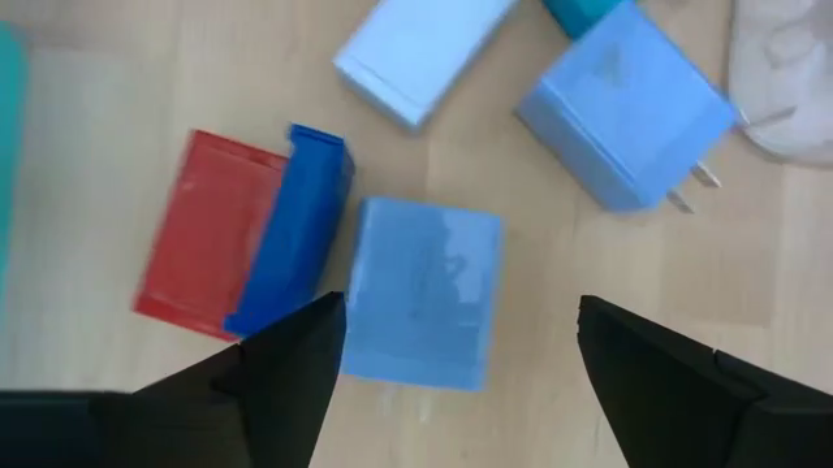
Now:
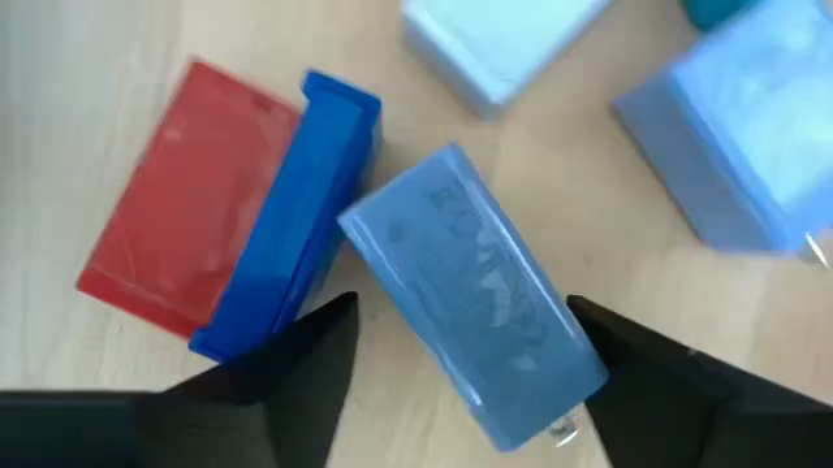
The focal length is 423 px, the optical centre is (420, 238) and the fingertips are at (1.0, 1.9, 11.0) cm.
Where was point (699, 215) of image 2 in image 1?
[595, 187]
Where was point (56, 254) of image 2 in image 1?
[110, 283]
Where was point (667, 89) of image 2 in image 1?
[543, 93]
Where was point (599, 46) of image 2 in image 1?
[497, 60]
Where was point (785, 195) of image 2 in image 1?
[638, 163]
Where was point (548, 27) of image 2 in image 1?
[448, 62]
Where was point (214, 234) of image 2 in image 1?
[229, 259]
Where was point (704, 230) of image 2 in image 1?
[599, 199]
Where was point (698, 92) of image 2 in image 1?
[566, 94]
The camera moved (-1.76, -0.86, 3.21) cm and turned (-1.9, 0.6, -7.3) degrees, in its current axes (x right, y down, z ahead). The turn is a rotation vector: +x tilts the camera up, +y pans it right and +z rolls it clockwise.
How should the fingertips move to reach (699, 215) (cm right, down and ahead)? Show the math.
Same point in image 1: (595, 187)
Lens distortion: small
Without the rotation = (595, 187) rotated by (1.9, -0.6, 7.3) degrees = (596, 195)
Parallax in x = 596 − 699 = -103 px
Pixels from centre = 596 − 420 = 176 px
Depth = (focal length × move right − pixels from centre × move ahead) / parallax = (423 × (-1.76) − 176 × 3.21) / (-103) = (-744.48 − 564.96) / (-103) = -1309.44 / (-103) = 12.7 cm
Right of the camera = (x − centre x) × depth / focal length = (699 − 420) × 12.7 / 423 = 8.4 cm
Down from the camera = (y − centre y) × depth / focal length = (215 − 238) × 12.7 / 423 = -0.7 cm
From the fingertips = (right, down, depth) − fingertips = (8.4, -0.7, 12.7) − (1.0, 1.9, 11.0) = (7.4, -2.6, 1.7) cm
Would closing now pinch that exact spot? no
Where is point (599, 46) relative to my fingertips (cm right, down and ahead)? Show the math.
Same point in image 1: (497, 60)
Lens distortion: small
Without the rotation = (497, 60) rotated by (1.9, -0.6, 7.3) degrees = (517, 55)
Parallax in x = 517 − 599 = -82 px
Pixels from centre = 517 − 420 = 97 px
Depth = (focal length × move right − pixels from centre × move ahead) / parallax = (423 × (-1.76) − 97 × 3.21) / (-82) = (-744.48 − 311.37) / (-82) = -1055.85 / (-82) = 12.9 cm
Right of the camera = (x − centre x) × depth / focal length = (599 − 420) × 12.9 / 423 = 5.5 cm
Down from the camera = (y − centre y) × depth / focal length = (46 − 238) × 12.9 / 423 = -5.9 cm
From the fingertips = (right, down, depth) − fingertips = (5.5, -5.9, 12.9) − (1.0, 1.9, 11.0) = (4.5, -7.8, 1.9) cm
Would closing now pinch that exact spot? no
